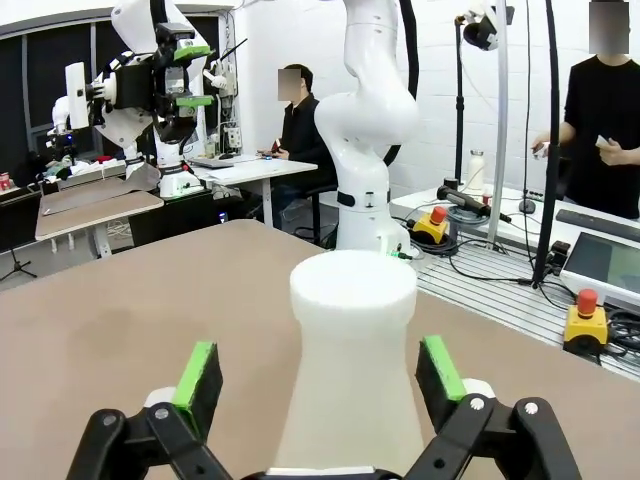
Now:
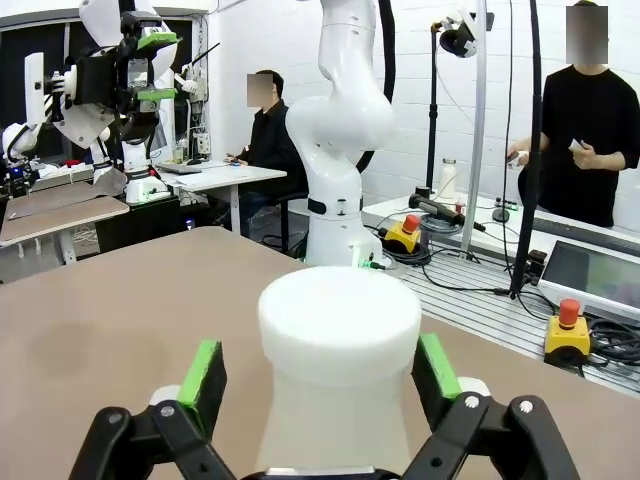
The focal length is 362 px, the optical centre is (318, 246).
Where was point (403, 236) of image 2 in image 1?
[431, 227]
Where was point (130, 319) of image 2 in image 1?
[169, 306]
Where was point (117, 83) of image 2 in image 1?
[155, 89]
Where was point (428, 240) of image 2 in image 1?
[457, 231]
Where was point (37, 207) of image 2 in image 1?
[70, 203]
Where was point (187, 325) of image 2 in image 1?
[223, 310]
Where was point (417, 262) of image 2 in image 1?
[444, 252]
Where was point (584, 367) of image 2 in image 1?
[602, 356]
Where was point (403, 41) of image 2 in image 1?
[429, 33]
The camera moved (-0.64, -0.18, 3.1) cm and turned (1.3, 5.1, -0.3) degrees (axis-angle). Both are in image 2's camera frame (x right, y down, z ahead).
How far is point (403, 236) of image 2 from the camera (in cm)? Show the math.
Match in image 1: (431, 227)
Lens distortion: small
Without the rotation = (431, 227) rotated by (-1.3, -5.1, 0.3) degrees = (396, 236)
Disparity in x = 396 - 403 = -7 px, too small to triangulate
Estimated depth ≈ 91.6 cm
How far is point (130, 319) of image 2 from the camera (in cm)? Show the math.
Match in image 1: (169, 306)
Lens distortion: too large to triangulate
Estimated depth ≈ 40.0 cm
